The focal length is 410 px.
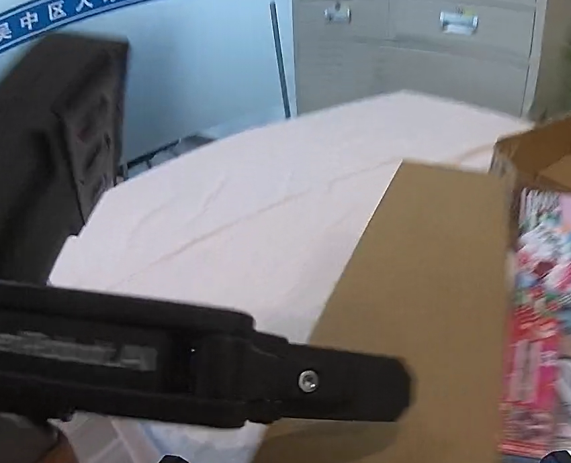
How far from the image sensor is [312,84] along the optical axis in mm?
1476

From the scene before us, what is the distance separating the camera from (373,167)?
0.611 metres

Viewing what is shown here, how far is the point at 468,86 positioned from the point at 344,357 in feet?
3.618

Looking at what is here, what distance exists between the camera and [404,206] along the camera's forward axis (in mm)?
253

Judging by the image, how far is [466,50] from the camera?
0.970m

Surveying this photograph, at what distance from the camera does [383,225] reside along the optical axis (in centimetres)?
23.7

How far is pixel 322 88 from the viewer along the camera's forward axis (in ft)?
4.722

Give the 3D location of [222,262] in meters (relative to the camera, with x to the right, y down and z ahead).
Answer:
(-0.068, 0.032, 0.441)

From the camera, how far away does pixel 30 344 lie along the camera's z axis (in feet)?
0.232

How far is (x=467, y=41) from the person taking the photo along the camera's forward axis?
95.6cm

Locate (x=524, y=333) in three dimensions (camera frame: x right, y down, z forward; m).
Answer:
(0.127, 0.050, 0.189)

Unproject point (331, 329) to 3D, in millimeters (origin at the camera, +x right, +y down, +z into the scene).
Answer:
(19, 42, 173)

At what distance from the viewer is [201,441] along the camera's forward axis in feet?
0.773
